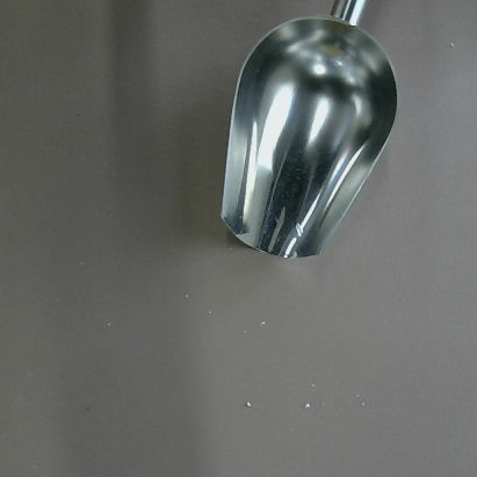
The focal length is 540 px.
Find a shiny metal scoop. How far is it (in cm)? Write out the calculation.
Location: (304, 151)
Edges: (296, 256), (324, 17)
Size in the image = √((324 - 296)² + (256 - 17)²) = 241 px
True size ≈ 14.2 cm
Distance from the camera = focal length · true size / size in the image = 540 · 14.2 / 241 = 31.8 cm
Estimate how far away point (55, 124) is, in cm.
34.8
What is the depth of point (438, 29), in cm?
35.8
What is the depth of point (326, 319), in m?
0.359
